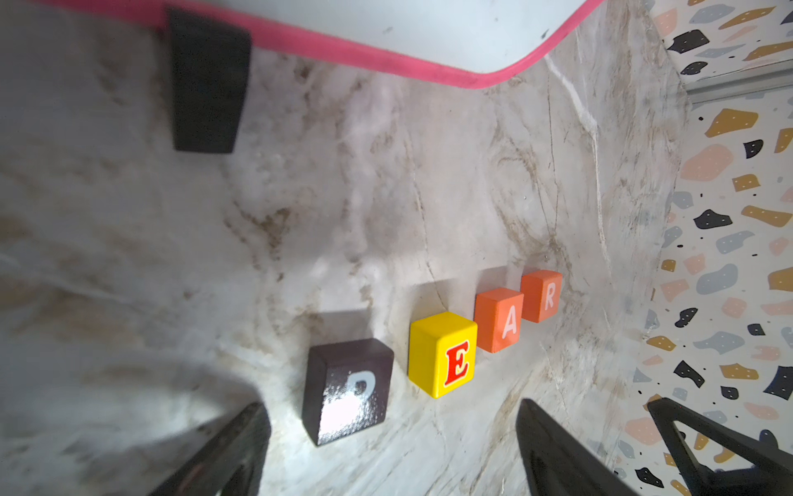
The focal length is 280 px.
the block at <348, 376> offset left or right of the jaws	1.5 cm left.
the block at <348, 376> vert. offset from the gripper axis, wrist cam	0.9 cm up.
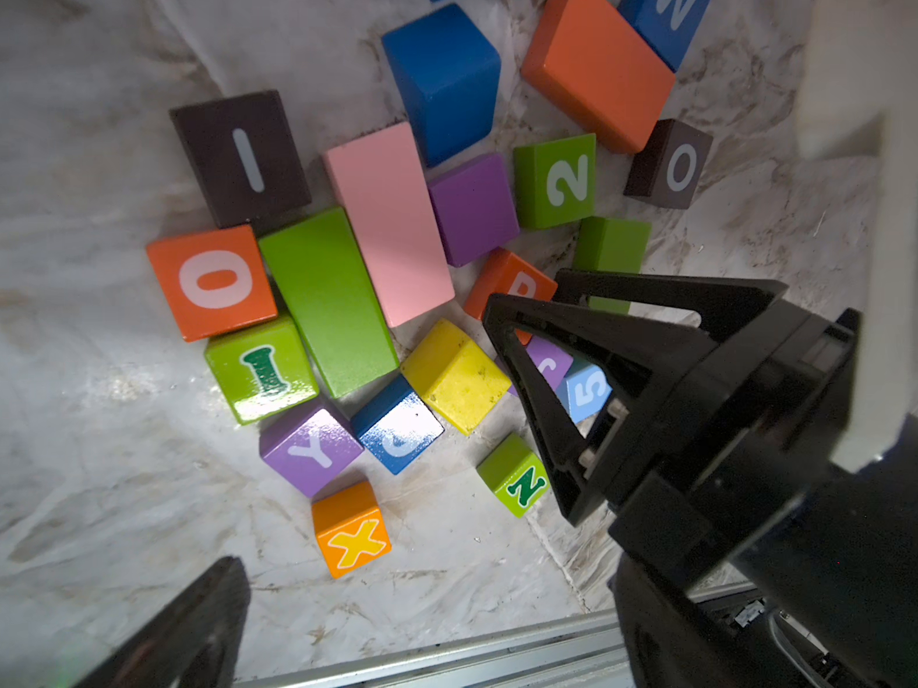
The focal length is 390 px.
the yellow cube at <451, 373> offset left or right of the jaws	0.8 cm right.
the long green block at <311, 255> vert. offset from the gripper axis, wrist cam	5.7 cm up.
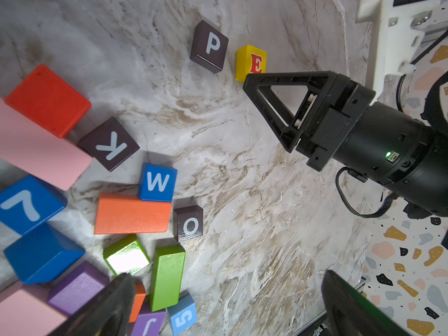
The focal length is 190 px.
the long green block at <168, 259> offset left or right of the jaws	6.1 cm left.
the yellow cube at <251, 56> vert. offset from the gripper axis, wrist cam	10.2 cm up.
